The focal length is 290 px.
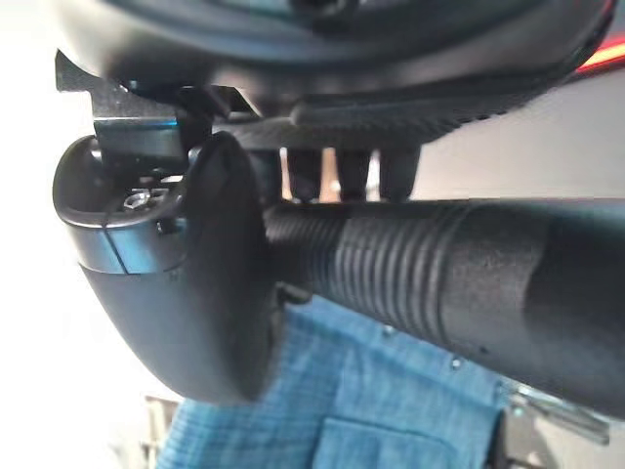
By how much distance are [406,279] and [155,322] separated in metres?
0.06

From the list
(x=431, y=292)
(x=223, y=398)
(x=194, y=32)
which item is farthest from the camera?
(x=223, y=398)

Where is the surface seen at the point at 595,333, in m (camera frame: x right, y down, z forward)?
(0.047, 0.015, 0.049)

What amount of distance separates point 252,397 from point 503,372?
7.8cm

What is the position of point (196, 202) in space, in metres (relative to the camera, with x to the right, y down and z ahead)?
(-0.024, -0.009, 0.061)

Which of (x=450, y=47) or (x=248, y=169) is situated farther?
(x=248, y=169)

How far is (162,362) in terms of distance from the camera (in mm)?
85

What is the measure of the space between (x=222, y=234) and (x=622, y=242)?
78 millimetres

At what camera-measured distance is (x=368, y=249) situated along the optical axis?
3.04 inches

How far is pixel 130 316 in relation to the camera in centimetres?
7.2

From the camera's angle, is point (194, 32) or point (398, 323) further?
point (398, 323)

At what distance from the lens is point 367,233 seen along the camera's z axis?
80 mm

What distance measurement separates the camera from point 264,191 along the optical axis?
4.12 inches

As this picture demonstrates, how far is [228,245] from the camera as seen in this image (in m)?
0.07

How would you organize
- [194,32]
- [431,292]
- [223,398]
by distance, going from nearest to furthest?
[194,32] < [431,292] < [223,398]

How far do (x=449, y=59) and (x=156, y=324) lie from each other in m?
0.08

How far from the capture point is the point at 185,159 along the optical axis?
0.204 ft

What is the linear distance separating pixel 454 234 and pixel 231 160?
54mm

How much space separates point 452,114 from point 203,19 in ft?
0.16

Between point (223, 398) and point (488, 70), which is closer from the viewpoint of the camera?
point (488, 70)

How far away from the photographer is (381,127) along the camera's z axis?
0.226ft

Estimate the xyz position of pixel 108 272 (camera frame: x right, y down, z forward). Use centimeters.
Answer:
(-4.3, 0.6, 6.3)

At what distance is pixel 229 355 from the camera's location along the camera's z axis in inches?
3.38
